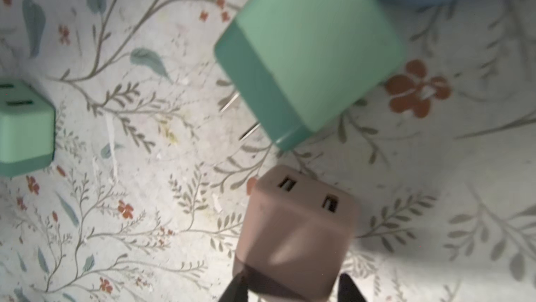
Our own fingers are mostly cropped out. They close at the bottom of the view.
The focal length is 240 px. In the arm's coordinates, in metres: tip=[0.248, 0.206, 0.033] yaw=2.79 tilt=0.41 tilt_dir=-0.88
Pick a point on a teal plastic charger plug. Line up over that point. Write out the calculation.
Teal plastic charger plug: at (310, 46)
Going straight down, the gripper lands at: (289, 286)
Gap right in the image ≈ 0.008 m
Gap up in the image ≈ 0.082 m
Image right, in the arm's axes = (cos(yaw), sin(yaw)) = (cos(2.79), sin(2.79)) = (-0.939, 0.344)
Image up, in the arm's axes = (-sin(yaw), cos(yaw)) = (-0.344, -0.939)
Move = gap right × image right + gap up × image up = 0.008 × (-0.939, 0.344) + 0.082 × (-0.344, -0.939) = (-0.036, -0.074) m
Target = tip + move = (0.248, 0.206) + (-0.036, -0.074) = (0.212, 0.132) m
Length of the move = √((-0.036)² + (-0.074)²) = 0.082 m
Lined up before moving (within 0.02 m)? 0.082 ≥ 0.02, so no
